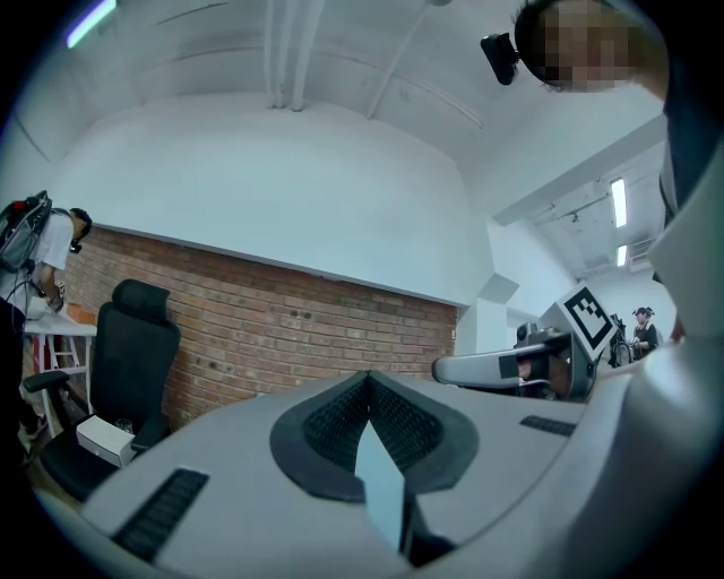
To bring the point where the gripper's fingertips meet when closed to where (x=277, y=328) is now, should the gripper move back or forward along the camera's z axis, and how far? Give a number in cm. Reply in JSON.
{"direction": "forward", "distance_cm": 71.6}

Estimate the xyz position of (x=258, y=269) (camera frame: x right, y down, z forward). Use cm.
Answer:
(-57.9, -10.4, 84.5)

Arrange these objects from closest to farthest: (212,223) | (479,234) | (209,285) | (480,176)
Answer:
(212,223), (209,285), (479,234), (480,176)

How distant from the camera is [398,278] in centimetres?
96.0

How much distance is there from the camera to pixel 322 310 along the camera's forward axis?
3.034 feet

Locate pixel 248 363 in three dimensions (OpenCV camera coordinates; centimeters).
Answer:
(-59.4, 38.5, 73.6)

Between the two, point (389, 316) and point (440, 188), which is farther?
point (440, 188)

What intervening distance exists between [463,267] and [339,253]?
909 millimetres

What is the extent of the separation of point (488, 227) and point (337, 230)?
1.081 metres

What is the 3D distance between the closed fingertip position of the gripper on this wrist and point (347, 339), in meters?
0.865

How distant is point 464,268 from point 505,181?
2.765ft

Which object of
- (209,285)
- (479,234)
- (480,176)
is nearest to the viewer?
(209,285)

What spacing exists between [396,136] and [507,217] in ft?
4.073

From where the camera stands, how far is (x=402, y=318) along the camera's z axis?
1.077m

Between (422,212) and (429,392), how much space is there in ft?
4.208

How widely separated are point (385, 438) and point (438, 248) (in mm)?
1202

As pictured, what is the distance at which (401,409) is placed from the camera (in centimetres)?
7.5

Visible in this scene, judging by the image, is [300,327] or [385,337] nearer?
[300,327]

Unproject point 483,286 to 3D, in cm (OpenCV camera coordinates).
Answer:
(81.8, -1.4, 103.5)

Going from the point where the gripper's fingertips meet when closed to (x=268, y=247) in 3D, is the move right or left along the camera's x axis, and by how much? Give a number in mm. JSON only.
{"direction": "left", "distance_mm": 476}

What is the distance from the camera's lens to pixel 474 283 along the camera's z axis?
1.110 metres

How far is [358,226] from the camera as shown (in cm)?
93.9

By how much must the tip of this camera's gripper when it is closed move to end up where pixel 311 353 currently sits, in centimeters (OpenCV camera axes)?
(-28.9, 29.2, 74.6)

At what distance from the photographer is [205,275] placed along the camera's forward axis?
2.416 feet

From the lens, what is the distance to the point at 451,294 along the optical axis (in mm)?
1075

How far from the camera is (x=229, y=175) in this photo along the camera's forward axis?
0.740 meters

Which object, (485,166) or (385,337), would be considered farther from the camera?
(485,166)
